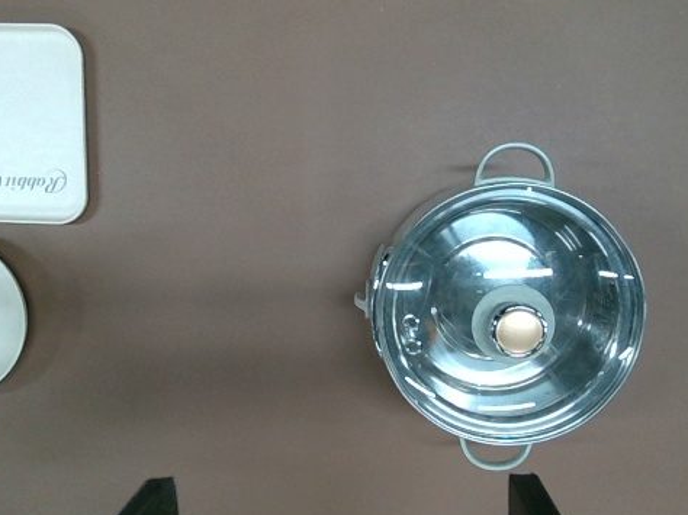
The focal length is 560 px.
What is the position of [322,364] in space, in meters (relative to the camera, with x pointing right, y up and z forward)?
(-0.024, -0.127, 0.660)

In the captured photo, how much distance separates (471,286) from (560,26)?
0.967ft

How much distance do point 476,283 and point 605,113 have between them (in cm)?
23.2

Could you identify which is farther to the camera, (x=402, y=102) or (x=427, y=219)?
(x=402, y=102)

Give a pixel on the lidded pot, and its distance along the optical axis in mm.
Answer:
(511, 327), 447 mm

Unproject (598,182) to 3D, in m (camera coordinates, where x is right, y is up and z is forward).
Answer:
(0.281, 0.083, 0.604)

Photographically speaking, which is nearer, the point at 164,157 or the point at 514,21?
the point at 514,21

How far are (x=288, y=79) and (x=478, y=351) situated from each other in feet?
1.191

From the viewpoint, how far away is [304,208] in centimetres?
64.6

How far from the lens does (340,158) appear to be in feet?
2.085

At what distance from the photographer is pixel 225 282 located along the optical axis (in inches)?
26.16

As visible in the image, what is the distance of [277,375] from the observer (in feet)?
2.190

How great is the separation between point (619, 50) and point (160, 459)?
71.0 centimetres

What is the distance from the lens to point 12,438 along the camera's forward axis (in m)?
0.716

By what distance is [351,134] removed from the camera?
0.632 metres

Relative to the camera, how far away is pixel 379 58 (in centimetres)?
62.1

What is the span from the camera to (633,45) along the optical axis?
0.587m

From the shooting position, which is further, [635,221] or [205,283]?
[205,283]
